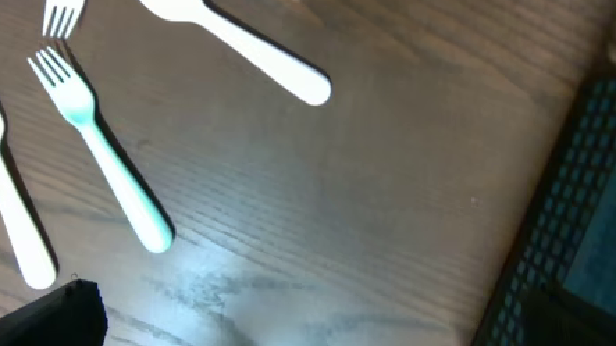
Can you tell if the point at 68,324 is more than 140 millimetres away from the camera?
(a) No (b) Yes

a

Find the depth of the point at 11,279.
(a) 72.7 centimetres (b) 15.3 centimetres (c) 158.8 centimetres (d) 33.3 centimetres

d

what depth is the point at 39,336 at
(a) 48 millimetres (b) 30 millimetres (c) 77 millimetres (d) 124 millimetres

c

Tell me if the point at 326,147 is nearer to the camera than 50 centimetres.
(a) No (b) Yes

b

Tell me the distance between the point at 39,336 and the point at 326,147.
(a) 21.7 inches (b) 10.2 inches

b

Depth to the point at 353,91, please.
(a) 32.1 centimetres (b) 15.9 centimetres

a

